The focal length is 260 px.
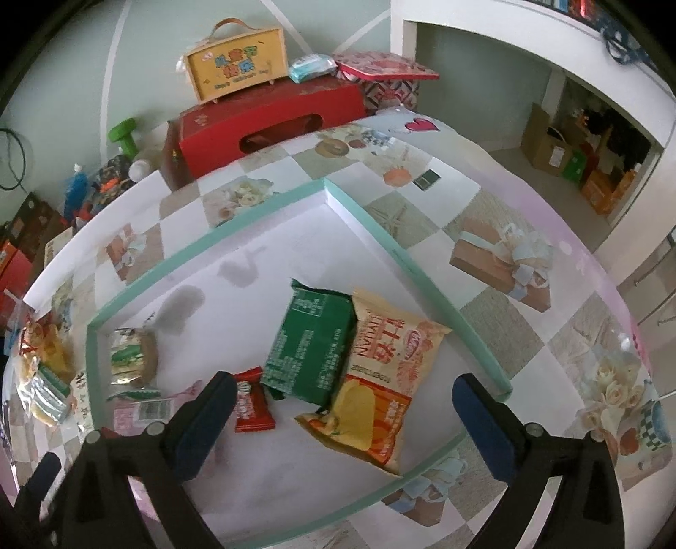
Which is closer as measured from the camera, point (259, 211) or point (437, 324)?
point (437, 324)

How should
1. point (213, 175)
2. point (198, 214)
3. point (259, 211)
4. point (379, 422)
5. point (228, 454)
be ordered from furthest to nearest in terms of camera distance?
point (213, 175) → point (198, 214) → point (259, 211) → point (228, 454) → point (379, 422)

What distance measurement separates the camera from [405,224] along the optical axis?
0.733 ft

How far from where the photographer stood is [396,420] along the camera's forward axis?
11.9cm

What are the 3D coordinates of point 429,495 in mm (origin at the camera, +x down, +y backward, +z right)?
(127, -125, 56)

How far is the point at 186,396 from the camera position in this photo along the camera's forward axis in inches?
5.47

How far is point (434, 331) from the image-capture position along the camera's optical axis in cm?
14.8

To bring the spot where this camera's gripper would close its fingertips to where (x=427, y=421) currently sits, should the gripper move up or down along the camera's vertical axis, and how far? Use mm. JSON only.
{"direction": "down", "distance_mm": 43}

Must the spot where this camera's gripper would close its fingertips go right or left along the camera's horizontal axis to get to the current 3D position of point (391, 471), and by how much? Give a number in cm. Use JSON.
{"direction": "right", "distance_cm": 2.5}

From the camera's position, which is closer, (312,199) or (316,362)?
(316,362)

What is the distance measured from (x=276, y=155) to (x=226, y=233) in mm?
152

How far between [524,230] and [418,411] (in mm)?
164

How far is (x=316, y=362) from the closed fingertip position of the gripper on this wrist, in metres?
0.02

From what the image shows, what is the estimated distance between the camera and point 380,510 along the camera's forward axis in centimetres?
12.4

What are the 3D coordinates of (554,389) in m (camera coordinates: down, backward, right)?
(0.069, -0.139, 0.160)

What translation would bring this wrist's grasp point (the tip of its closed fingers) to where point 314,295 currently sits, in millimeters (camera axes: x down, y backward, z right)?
(-38, -38, -19)

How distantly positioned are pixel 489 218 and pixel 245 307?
218 mm

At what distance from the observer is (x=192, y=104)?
0.40 meters

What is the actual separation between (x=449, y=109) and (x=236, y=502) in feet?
3.83

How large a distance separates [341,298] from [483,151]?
12.39 inches

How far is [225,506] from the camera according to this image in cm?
12.4

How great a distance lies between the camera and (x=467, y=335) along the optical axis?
5.91 inches

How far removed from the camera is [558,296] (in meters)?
0.15

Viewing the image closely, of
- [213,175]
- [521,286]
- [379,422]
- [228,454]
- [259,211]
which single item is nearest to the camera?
[379,422]

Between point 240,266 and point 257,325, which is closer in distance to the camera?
point 257,325

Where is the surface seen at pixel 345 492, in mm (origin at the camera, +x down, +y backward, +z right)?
(123, -131, 2)

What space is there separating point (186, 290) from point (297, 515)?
206 mm
